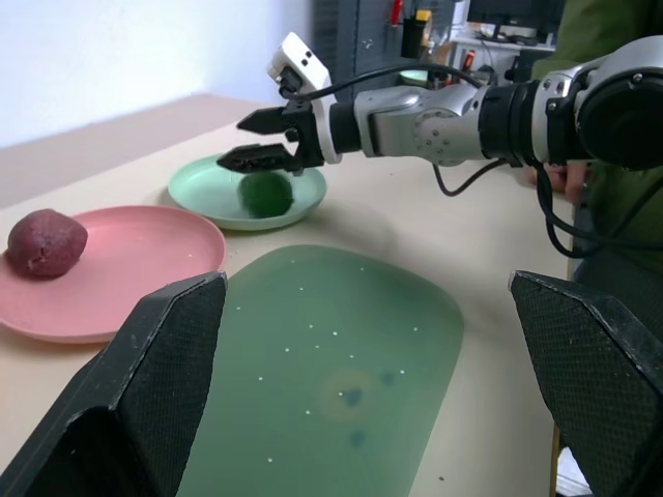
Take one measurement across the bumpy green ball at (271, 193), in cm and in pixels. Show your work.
Physical span ≈ 6.2 cm
Endpoints: (240, 197), (292, 191)
Span in the image = √((292 − 240)² + (197 − 191)²) = 52 px
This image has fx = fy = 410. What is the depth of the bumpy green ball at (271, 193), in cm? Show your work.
Depth = focal length × physical span / span in the image = 410 × 6.2 / 52 = 48.9 cm
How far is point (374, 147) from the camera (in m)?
0.386
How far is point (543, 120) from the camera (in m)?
0.291
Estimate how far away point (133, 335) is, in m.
0.067
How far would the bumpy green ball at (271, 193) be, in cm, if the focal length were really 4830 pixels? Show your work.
Depth = focal length × physical span / span in the image = 4830 × 6.2 / 52 = 575.9 cm
